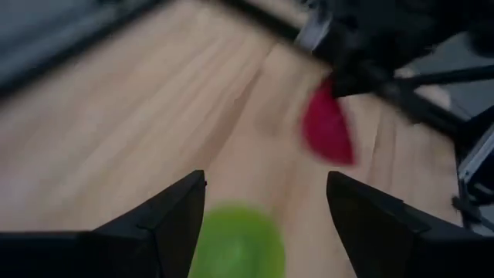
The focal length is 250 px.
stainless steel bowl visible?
No.
Distance, please: fingertips to the green bowl.
It measures 0.238 metres.
